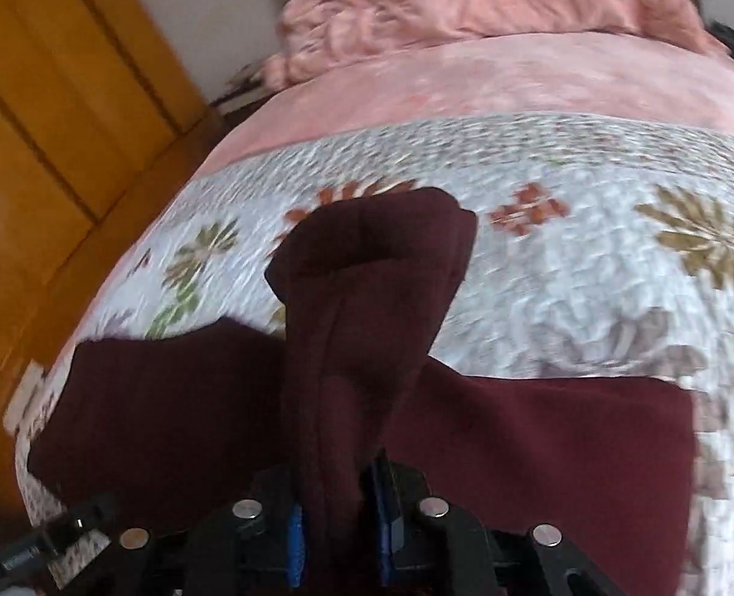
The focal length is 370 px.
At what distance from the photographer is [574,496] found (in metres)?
0.128

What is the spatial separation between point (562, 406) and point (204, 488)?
0.226m

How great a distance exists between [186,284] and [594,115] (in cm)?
58.2

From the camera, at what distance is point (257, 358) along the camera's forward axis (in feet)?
0.884

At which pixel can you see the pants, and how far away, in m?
[551,444], 0.151 m

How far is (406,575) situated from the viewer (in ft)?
0.189

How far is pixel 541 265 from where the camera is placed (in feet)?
0.871

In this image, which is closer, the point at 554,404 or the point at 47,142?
the point at 554,404

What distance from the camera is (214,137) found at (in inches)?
80.13

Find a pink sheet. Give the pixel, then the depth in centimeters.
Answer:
(521, 80), 54.6 centimeters

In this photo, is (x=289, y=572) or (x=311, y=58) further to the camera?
(x=311, y=58)

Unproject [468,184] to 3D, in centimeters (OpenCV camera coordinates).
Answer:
(10.4, -11.8, 36.1)

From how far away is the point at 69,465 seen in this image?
0.827 feet

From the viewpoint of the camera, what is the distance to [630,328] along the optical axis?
206mm

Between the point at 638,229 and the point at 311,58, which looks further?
the point at 311,58

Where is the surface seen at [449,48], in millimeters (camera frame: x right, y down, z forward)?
(229, -667, 815)

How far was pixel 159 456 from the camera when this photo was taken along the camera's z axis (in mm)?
237

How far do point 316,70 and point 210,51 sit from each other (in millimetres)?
1205

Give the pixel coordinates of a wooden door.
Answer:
[5, 110]

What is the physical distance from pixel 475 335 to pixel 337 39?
1.090 metres
